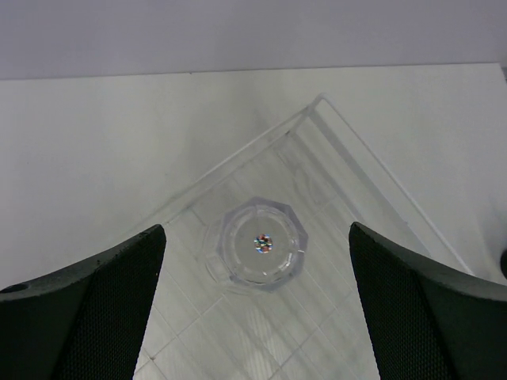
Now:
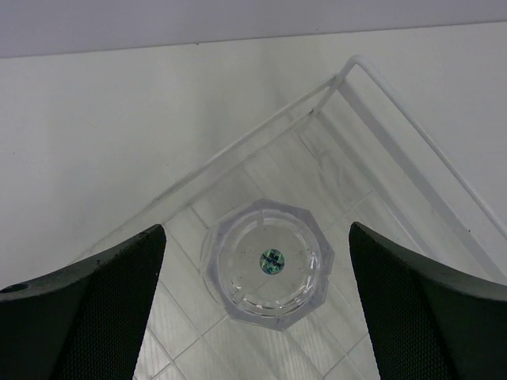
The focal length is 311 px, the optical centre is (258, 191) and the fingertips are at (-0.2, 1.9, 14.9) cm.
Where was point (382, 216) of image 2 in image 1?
[343, 216]
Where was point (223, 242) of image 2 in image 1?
[226, 229]
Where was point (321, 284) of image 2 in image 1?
[299, 259]
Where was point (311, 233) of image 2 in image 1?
[292, 223]
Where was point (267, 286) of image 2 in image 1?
[260, 261]
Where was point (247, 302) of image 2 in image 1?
[245, 272]
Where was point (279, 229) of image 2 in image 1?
[268, 219]
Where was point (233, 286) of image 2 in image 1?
[234, 262]
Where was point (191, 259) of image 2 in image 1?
[191, 252]
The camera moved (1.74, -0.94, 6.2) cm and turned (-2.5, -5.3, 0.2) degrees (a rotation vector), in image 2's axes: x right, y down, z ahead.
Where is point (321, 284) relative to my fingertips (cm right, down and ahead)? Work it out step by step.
Same point in image 1: (299, 259)
Lens distortion: small
Without the rotation = (299, 259) rotated by (2.5, 5.3, -0.2) degrees = (328, 246)
Parallax in y = 246 - 284 = -38 px
Pixels from centre = 246 - 191 = 55 px
Depth = (focal length * move down - pixels from centre * move ahead) / parallax = (311 * (-0.94) - 55 * 6.2) / (-38) = (-292.34 - 341) / (-38) = -633.34 / (-38) = 16.7 cm
Right of the camera = (x - centre x) * depth / focal length = (321 - 258) * 16.7 / 311 = 3.4 cm
Down from the camera = (y - centre y) * depth / focal length = (284 - 191) * 16.7 / 311 = 5.0 cm
From the fingertips = (right, down, depth) - fingertips = (3.4, 5.0, 16.7) - (-0.2, 1.9, 14.9) = (3.6, 3.1, 1.8) cm
If I closed now, would that point be between the fingertips? no
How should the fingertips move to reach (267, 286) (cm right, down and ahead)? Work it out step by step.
Same point in image 1: (260, 261)
Lens distortion: small
Without the rotation = (260, 261) rotated by (2.5, 5.3, -0.2) degrees = (289, 247)
Parallax in y = 247 - 286 = -39 px
Pixels from centre = 247 - 191 = 56 px
Depth = (focal length * move down - pixels from centre * move ahead) / parallax = (311 * (-0.94) - 56 * 6.2) / (-39) = (-292.34 - 347.2) / (-39) = -639.54 / (-39) = 16.4 cm
Right of the camera = (x - centre x) * depth / focal length = (267 - 258) * 16.4 / 311 = 0.5 cm
Down from the camera = (y - centre y) * depth / focal length = (286 - 191) * 16.4 / 311 = 5.0 cm
From the fingertips = (right, down, depth) - fingertips = (0.5, 5.0, 16.4) - (-0.2, 1.9, 14.9) = (0.7, 3.1, 1.5) cm
If I closed now, would that point be between the fingertips? no
